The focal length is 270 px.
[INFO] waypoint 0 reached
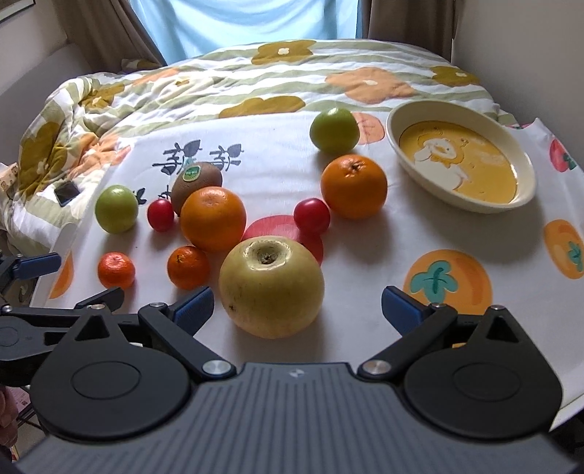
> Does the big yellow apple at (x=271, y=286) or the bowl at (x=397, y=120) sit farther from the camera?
bowl
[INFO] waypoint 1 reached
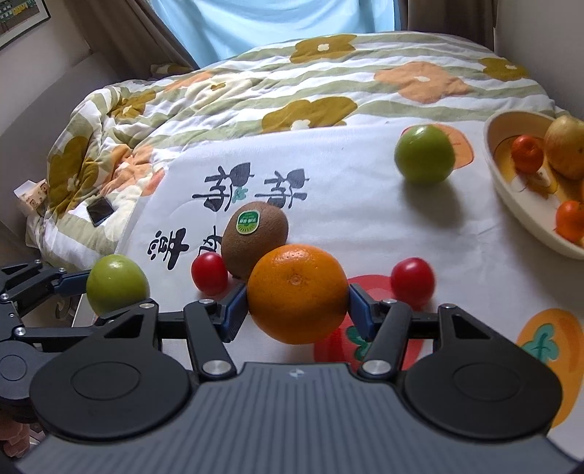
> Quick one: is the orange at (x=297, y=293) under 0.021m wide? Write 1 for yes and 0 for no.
0
